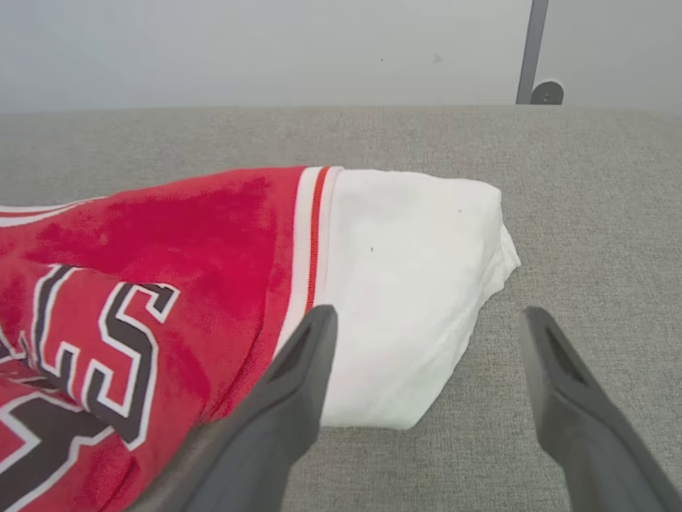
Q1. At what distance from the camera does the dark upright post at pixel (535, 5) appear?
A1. 46.8 cm

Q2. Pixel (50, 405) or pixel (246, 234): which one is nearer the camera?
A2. pixel (50, 405)

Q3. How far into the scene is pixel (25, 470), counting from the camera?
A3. 16.7 cm

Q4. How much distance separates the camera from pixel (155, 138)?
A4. 36.5 cm

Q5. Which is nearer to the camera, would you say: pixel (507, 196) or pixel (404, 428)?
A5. pixel (404, 428)

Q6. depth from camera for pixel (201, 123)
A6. 37.8 cm

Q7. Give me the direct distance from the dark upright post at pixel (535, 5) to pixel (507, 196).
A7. 31.7 cm

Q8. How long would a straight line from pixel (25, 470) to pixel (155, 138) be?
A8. 25.4 cm

